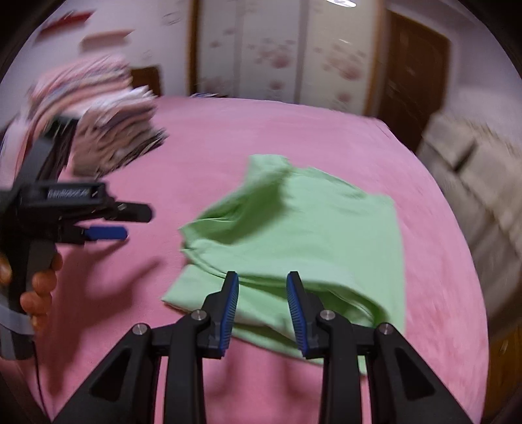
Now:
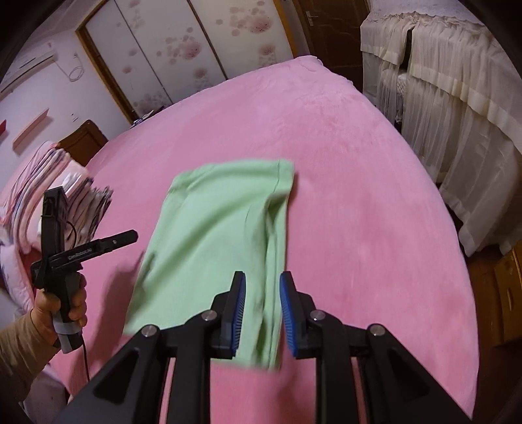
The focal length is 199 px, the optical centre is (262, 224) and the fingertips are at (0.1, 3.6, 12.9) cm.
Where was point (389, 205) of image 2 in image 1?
[455, 265]
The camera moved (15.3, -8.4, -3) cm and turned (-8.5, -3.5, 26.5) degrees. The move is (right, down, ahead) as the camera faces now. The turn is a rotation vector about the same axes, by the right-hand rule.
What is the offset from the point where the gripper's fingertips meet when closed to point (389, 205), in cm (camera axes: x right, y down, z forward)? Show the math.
In image 1: (455, 265)
Lens distortion: too large to triangulate
Estimated depth ~ 20.3 cm
Right of the camera ~ 15.2 cm
Down from the camera ~ -2.3 cm
From the fingertips = (right, down, depth) - fingertips = (15.2, -2.3, 20.3) - (0.1, 3.6, 12.9) = (15.1, -5.9, 7.4) cm
Is that point where the fingertips would close? no
